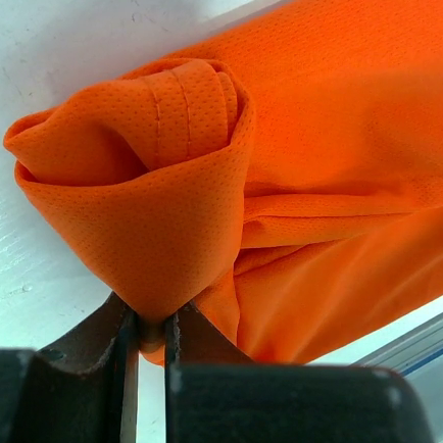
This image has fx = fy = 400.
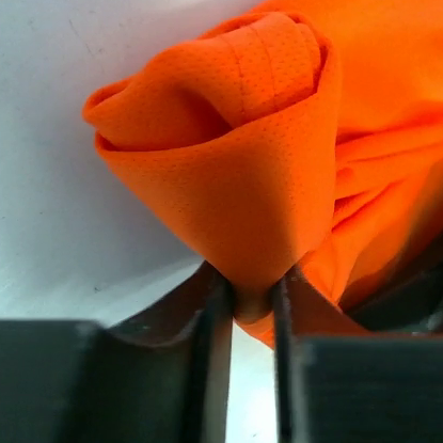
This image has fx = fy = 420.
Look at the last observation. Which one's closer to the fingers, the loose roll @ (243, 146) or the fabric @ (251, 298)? the fabric
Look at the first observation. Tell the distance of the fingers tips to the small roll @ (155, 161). approximately 70 mm
